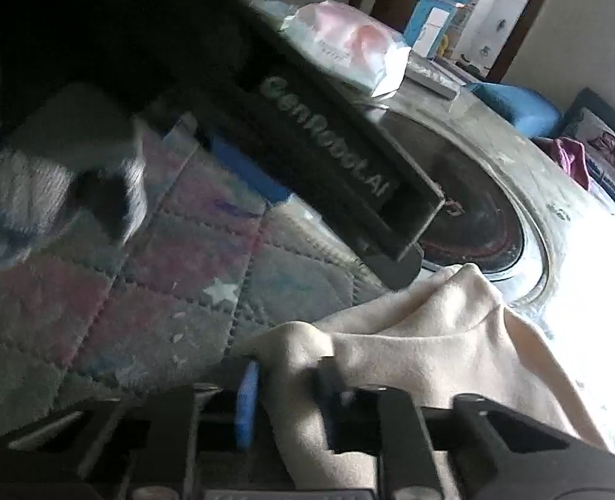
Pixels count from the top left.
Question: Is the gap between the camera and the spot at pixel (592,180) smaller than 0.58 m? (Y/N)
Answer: N

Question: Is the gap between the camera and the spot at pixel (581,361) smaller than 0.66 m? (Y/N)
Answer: Y

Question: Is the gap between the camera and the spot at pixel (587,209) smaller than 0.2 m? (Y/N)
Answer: N

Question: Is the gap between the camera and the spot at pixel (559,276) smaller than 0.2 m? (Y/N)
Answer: N

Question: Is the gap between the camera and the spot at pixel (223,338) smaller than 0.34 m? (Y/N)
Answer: Y

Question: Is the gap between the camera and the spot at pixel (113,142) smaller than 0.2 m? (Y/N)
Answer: Y

